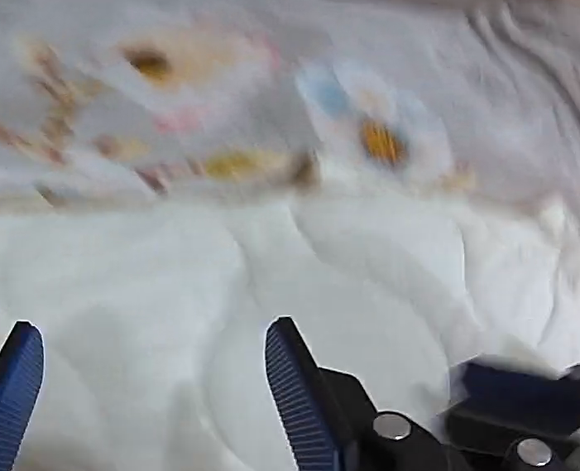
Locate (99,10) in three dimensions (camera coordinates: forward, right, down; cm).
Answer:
(44.4, -18.1, -22.5)

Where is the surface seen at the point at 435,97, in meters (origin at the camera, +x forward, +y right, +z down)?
(0.552, 0.172, -0.150)

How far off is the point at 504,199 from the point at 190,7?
0.377 m

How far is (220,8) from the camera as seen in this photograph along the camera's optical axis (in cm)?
48.8

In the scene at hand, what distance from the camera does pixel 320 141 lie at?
0.430 meters

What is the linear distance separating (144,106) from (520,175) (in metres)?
0.410

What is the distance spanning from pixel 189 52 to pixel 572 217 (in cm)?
45.4

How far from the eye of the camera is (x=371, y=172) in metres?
0.442

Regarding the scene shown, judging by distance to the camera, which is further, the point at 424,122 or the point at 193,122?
the point at 424,122

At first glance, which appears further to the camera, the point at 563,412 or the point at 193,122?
the point at 193,122

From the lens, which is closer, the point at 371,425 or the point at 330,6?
the point at 371,425

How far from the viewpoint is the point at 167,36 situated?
0.427 m

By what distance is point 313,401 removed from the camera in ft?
0.319

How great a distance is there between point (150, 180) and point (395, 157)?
0.230 meters

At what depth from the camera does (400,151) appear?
474 millimetres

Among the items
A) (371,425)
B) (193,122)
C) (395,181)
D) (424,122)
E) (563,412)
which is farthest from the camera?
(424,122)

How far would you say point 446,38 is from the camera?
653 mm

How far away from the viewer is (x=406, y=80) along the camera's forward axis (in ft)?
1.795

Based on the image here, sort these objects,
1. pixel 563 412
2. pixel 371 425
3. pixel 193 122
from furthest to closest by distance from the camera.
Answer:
pixel 193 122 → pixel 563 412 → pixel 371 425

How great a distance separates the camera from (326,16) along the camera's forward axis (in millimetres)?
552

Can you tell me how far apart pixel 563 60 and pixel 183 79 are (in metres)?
0.581

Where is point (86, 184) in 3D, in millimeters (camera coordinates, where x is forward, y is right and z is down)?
(330, -140, -35)

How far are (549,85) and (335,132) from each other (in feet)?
1.392
